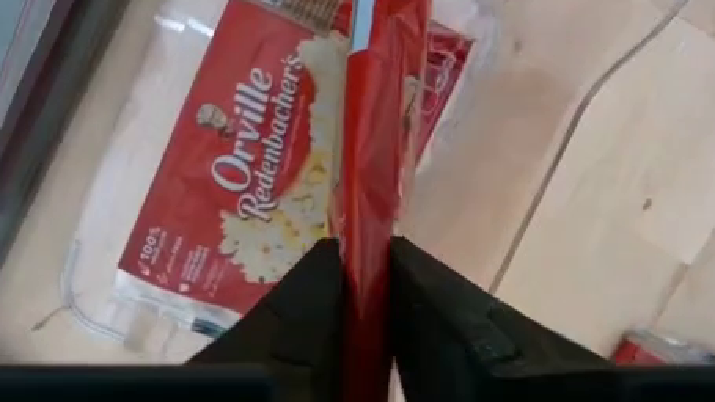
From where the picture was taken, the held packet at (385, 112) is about 100 mm away.
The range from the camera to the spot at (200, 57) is 224 mm.
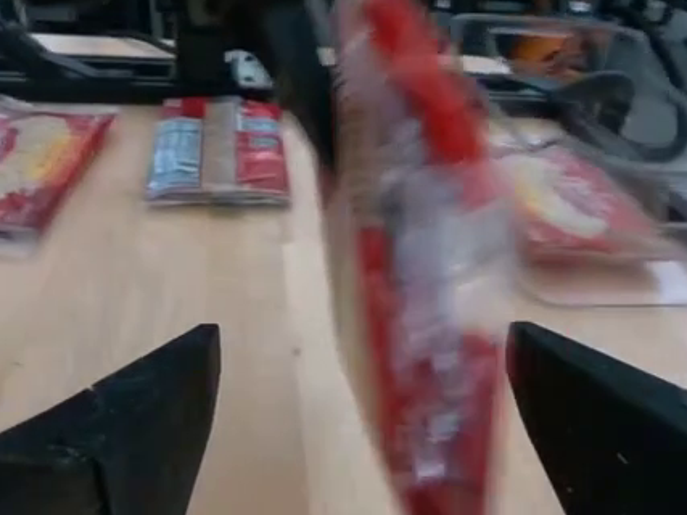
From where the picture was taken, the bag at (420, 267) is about 107 mm away.
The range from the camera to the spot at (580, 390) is 84 mm.
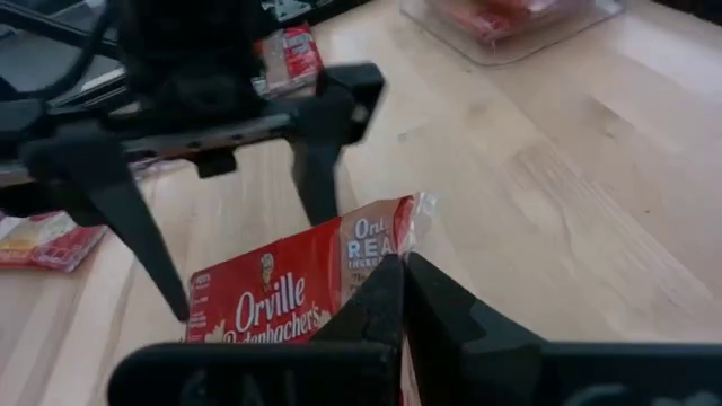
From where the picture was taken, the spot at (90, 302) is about 276 mm away.
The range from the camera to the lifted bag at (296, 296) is 136 mm.
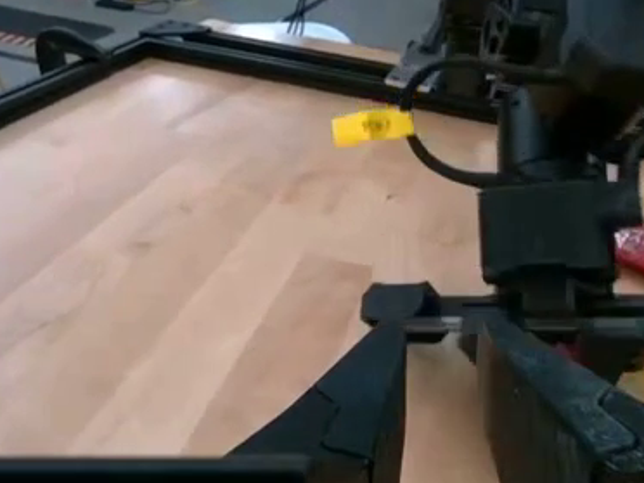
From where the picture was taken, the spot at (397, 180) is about 465 mm away.
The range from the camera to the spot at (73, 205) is 416 mm.
